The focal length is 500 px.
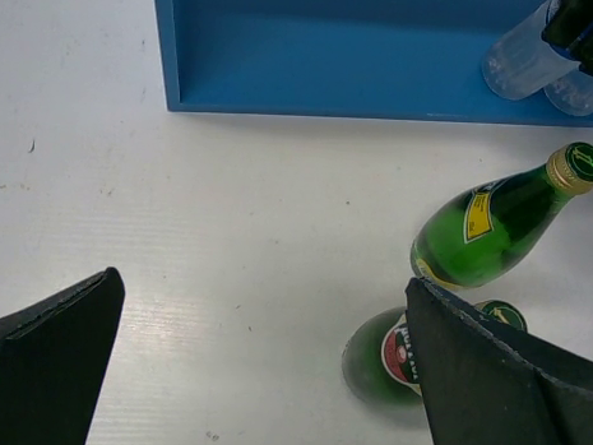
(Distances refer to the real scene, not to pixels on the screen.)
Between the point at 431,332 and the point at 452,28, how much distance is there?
49.5 centimetres

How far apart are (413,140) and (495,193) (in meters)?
0.169

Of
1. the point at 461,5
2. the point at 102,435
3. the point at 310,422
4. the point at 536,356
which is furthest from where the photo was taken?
the point at 461,5

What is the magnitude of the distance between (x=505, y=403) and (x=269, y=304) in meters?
0.328

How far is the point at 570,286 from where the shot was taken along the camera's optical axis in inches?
18.09

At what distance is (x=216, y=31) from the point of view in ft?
1.590

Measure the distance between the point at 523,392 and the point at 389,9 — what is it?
0.527 m

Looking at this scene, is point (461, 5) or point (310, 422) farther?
point (461, 5)

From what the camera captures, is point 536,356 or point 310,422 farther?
point 310,422

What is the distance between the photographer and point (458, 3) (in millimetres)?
556

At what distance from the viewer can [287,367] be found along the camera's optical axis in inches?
15.30

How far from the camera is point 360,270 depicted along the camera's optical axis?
1.405ft

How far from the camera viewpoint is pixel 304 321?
0.404 m

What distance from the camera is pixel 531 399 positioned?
0.075 m

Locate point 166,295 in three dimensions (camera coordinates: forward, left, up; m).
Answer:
(0.392, 0.103, -0.058)

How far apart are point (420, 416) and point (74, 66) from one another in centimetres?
42.6

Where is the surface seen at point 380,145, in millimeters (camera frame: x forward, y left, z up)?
(479, -80, 73)

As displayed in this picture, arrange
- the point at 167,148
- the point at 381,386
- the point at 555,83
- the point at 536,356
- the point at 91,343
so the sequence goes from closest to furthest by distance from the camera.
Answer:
the point at 536,356, the point at 91,343, the point at 381,386, the point at 167,148, the point at 555,83

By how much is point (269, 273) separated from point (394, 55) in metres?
0.264

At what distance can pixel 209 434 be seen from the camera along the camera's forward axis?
362 millimetres

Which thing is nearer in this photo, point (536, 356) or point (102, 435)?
point (536, 356)

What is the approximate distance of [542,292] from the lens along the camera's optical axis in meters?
0.452

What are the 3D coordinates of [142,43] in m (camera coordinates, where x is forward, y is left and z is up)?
(0.473, 0.148, 0.171)
